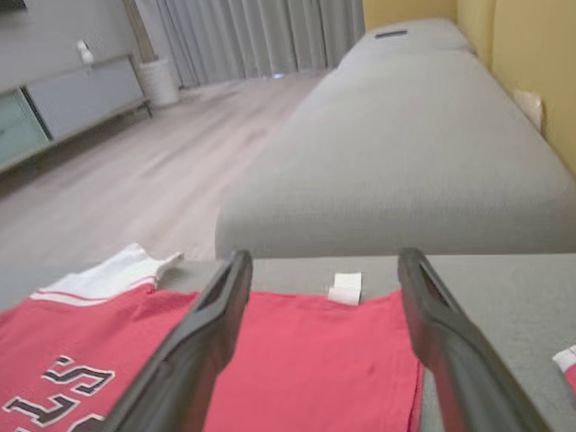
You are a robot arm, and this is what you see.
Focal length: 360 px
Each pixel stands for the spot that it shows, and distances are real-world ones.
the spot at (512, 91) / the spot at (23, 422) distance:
1052 mm.
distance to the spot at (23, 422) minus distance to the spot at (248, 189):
-365 mm.
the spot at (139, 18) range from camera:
3127 mm.
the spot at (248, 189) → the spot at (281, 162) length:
83 mm.
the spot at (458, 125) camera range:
634 mm.
